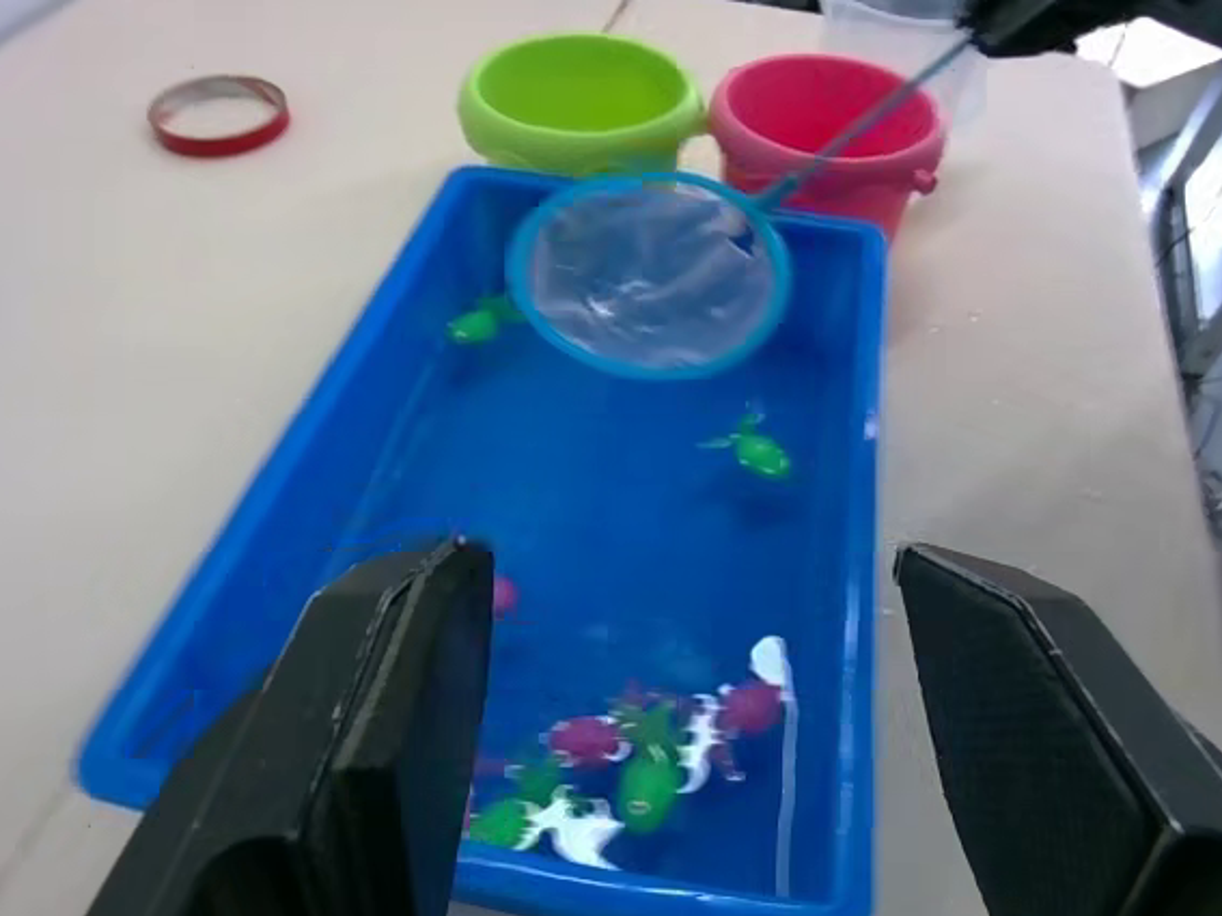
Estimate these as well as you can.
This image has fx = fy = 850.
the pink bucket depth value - 43.5 cm.
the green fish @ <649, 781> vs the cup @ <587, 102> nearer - The green fish.
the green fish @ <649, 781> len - 2.5 cm.
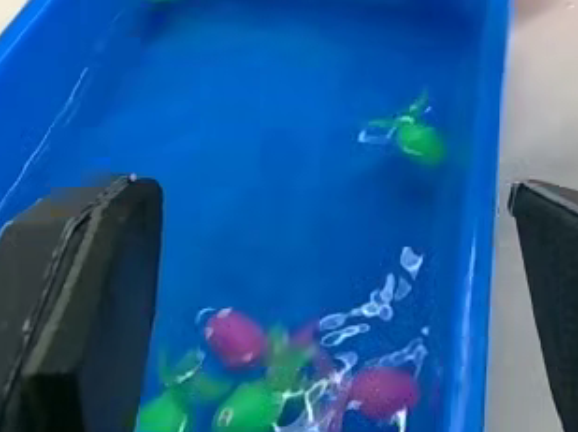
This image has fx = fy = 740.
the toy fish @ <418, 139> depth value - 32.2 cm.
